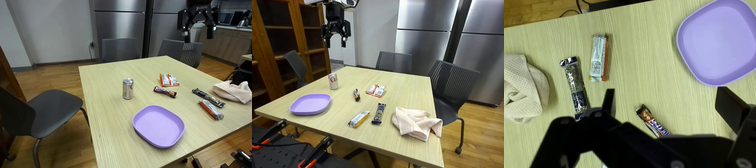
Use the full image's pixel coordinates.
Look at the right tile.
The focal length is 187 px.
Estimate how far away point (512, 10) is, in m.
1.271
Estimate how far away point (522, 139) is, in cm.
53.2
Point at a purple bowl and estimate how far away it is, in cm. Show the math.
Location: (718, 42)
Opposite edges: (702, 6), (743, 77)
Apparent span = √((743 - 702)² + (77 - 6)²) = 82 px
Real span ≈ 19.0 cm
Distance from the camera = focal length × real span / apparent span = 187 × 19.0 / 82 = 43.3 cm
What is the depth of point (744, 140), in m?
0.083
